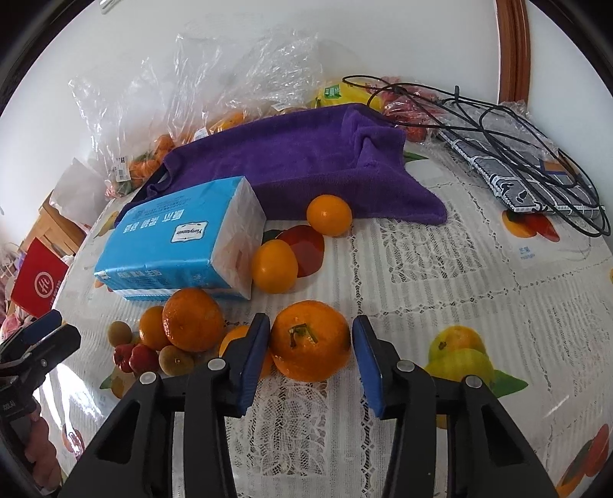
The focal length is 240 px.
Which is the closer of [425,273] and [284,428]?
[284,428]

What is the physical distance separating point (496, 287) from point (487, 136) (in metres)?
0.20

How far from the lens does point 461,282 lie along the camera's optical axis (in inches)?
5.52

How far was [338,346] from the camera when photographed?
4.26 inches

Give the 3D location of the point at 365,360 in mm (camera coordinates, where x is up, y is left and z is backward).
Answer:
(-40, -22, -87)

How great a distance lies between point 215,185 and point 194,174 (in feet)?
0.68

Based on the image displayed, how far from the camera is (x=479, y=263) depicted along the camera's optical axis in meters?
0.14

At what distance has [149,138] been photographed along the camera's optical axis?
37.8 centimetres

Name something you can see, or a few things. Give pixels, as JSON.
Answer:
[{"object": "half-hidden orange fruit", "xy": [234, 339]}]

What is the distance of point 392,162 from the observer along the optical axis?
0.21 m

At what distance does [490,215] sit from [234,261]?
0.21 meters

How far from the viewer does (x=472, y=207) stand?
0.573 feet

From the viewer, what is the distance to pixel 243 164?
29.8 centimetres

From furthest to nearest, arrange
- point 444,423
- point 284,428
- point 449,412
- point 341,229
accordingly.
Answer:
point 341,229 > point 284,428 > point 444,423 > point 449,412

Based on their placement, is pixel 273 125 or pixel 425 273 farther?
pixel 273 125

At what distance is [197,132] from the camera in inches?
14.08

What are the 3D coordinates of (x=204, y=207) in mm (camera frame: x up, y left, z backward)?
(36, 73, -149)
